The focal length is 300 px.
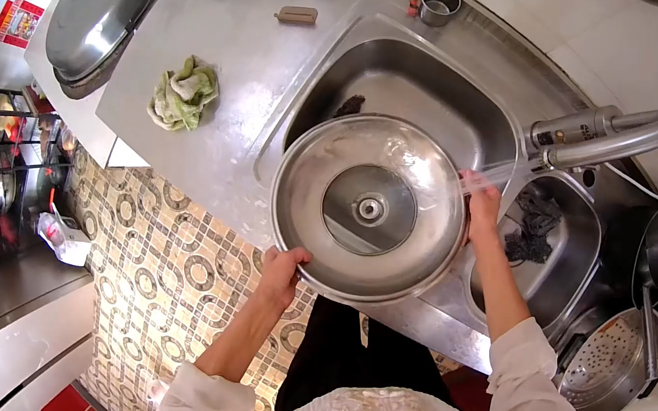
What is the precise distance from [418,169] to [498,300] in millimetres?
267

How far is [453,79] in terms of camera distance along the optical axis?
19.60 inches

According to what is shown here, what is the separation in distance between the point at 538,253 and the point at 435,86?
463 mm

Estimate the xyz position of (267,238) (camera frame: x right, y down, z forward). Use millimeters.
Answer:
(-112, 59, 537)

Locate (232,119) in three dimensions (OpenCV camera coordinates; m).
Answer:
(-0.188, -0.161, 0.536)

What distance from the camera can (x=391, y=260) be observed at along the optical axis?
0.472 m

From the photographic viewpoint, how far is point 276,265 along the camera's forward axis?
426 millimetres

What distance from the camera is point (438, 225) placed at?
1.556ft

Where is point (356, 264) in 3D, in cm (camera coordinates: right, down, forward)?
(4.3, 9.4, 47.4)

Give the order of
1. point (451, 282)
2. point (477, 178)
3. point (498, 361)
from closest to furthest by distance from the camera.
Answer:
point (498, 361)
point (477, 178)
point (451, 282)

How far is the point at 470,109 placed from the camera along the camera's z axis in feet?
1.738

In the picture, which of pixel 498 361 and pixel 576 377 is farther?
pixel 576 377

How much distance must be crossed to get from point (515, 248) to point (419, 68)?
47.2cm

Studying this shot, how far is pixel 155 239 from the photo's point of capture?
1439 mm

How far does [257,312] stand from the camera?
388mm

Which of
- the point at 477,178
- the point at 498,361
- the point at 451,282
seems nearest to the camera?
the point at 498,361

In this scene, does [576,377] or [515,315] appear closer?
[515,315]

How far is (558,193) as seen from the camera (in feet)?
1.725

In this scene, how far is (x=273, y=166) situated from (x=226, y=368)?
0.334 meters

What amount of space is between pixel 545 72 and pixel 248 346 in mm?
687

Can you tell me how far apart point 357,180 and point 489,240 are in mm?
356

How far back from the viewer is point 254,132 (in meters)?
0.522

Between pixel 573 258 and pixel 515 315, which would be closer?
pixel 515 315
